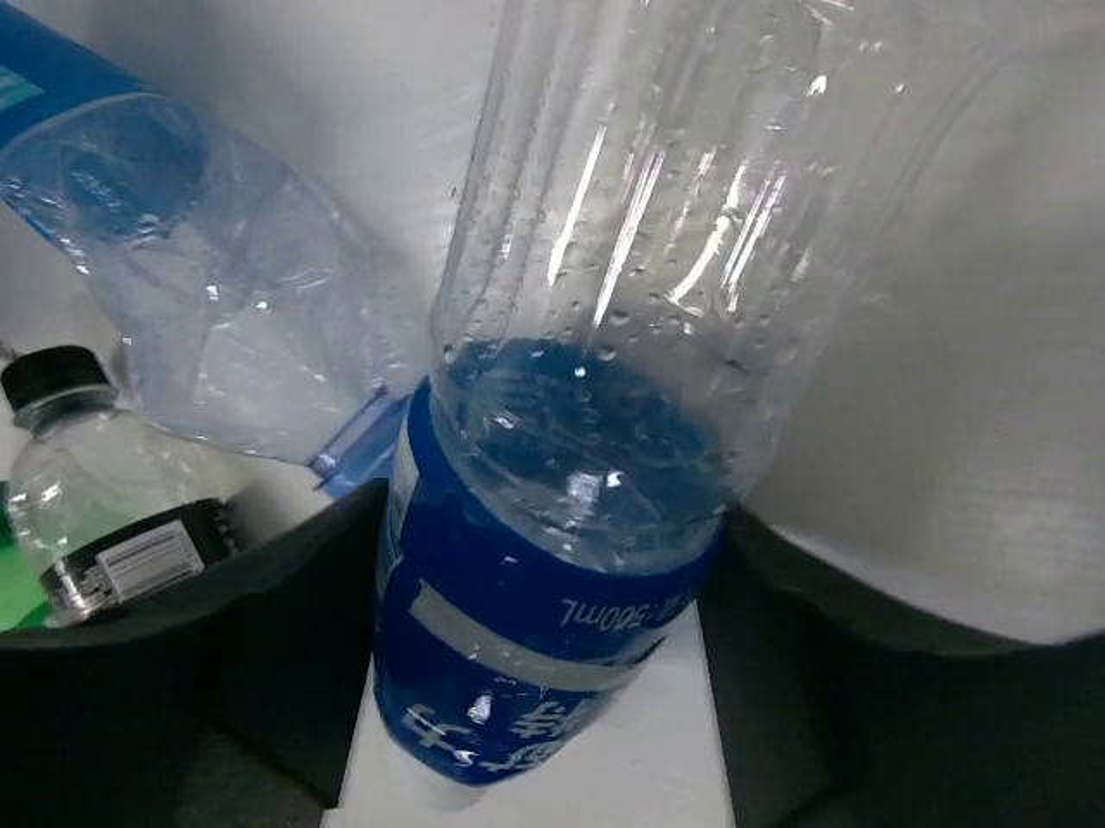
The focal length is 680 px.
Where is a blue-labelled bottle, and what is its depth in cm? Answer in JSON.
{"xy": [677, 206], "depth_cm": 12.6}
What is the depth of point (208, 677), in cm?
7.1
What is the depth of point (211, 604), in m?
0.08
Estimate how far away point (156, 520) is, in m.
0.21
